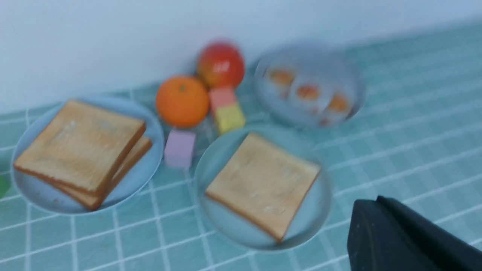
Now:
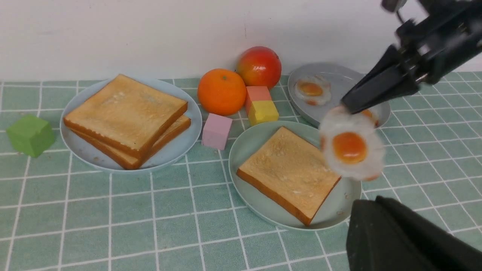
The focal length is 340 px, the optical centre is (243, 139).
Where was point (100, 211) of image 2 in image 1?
[65, 259]
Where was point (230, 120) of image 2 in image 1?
[193, 135]
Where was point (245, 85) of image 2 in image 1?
[207, 89]
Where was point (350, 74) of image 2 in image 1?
[324, 54]
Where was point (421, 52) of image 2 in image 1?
moved
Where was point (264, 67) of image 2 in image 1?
[226, 67]
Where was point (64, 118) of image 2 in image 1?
[15, 163]
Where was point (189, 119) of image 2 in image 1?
[149, 140]
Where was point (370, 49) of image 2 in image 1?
[343, 24]
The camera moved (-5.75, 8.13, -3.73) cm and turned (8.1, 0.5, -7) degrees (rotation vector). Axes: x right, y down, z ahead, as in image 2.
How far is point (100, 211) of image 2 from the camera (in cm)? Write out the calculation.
Match in image 1: (65, 259)
Lens distortion: small
Corrected for the turn = (65, 259) rotated by (-8.1, -0.5, 7) degrees = (33, 292)
Disparity in y = 292 - 211 = 81 px
Pixels from centre = 292 - 139 = 153 px
Depth = (focal length * move down - pixels from centre * move ahead) / disparity = (340 * 8.13 - 153 * (-3.73)) / 81 = (2764.2 - (-570.69)) / 81 = 3334.89 / 81 = 41.2 cm
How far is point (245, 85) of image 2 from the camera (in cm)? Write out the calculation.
Match in image 1: (207, 89)
Lens distortion: small
Corrected for the turn = (207, 89) rotated by (-8.1, -0.5, 7) degrees = (208, 133)
Disparity in y = 133 - 85 = 48 px
Pixels from centre = 133 - 139 = -6 px
Depth = (focal length * move down - pixels from centre * move ahead) / disparity = (340 * 8.13 - (-6) * (-3.73)) / 48 = (2764.2 - 22.38) / 48 = 2741.82 / 48 = 57.1 cm
